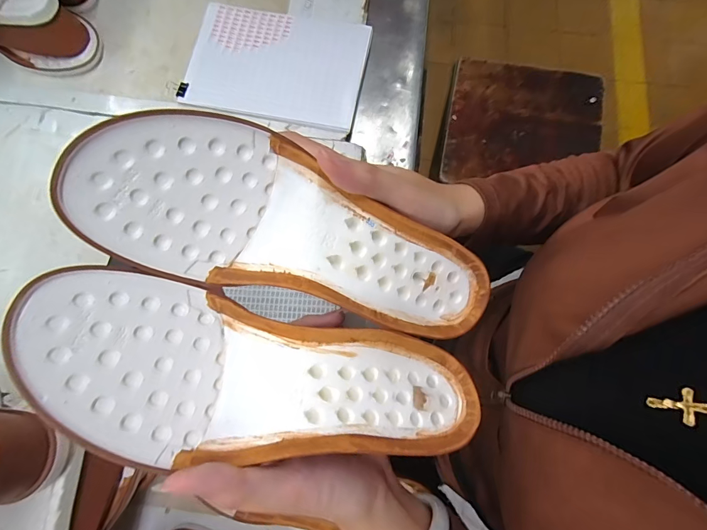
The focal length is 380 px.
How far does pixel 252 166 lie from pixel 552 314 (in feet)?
0.652

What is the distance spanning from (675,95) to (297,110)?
1.502 meters

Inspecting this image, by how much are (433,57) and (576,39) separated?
547mm

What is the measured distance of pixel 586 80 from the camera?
0.748 meters

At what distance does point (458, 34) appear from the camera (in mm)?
1447

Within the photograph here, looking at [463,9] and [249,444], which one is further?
[463,9]

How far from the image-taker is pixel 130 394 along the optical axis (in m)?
0.181

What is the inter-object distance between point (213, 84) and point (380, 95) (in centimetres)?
20.8

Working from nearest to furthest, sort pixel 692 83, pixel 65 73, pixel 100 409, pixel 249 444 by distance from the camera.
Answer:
pixel 100 409
pixel 249 444
pixel 65 73
pixel 692 83

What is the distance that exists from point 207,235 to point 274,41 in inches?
14.87

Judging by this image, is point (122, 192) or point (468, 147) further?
point (468, 147)

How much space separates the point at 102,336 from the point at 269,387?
8.5 centimetres

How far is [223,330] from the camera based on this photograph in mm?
217

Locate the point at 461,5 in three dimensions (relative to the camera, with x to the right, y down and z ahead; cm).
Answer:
(40.7, -97.8, 144.3)

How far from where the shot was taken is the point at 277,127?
0.458 m

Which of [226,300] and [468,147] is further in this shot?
[468,147]

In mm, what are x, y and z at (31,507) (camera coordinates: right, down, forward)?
(-198, 149, 235)

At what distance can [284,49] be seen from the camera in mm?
479

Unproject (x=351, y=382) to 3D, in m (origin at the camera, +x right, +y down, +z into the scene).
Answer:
(-0.001, 0.067, 0.218)

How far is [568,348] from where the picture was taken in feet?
0.680

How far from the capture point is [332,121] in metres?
0.452

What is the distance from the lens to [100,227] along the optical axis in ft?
0.606

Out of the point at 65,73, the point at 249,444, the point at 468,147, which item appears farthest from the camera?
the point at 468,147
